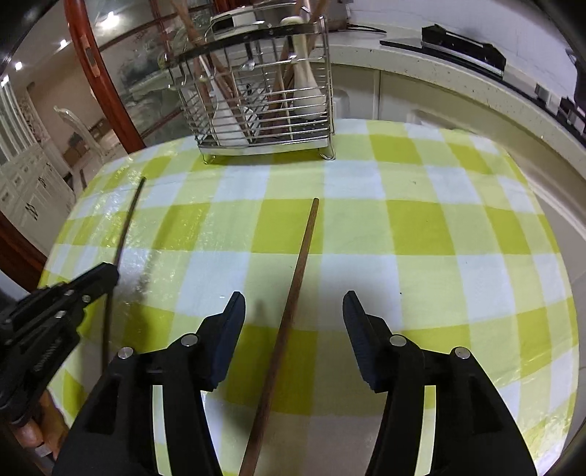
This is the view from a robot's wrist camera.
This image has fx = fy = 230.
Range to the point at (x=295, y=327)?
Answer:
14 centimeters
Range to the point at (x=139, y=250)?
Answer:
20 centimeters
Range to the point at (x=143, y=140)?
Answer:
76 centimeters
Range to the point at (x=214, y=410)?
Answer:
11 centimeters
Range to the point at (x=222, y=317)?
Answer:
9 centimeters
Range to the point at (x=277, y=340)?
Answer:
14 centimeters
